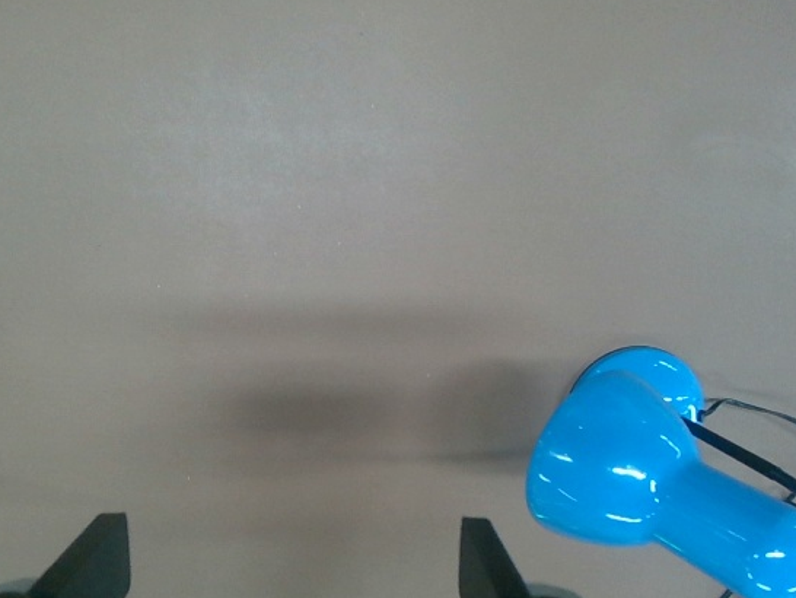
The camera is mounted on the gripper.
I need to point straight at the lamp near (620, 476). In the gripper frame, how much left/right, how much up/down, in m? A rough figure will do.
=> 0.17 m right and 0.05 m down
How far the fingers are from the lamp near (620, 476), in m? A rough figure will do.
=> 0.24 m
